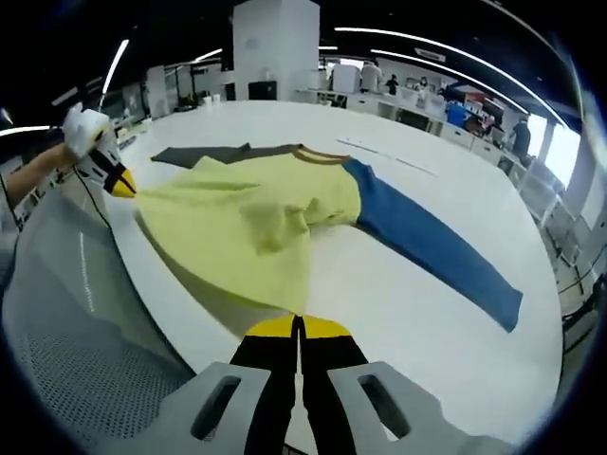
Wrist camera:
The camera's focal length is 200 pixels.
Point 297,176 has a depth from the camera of 35.8 cm.
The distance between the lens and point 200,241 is 23.5 cm.
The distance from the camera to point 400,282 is 20.0 cm.
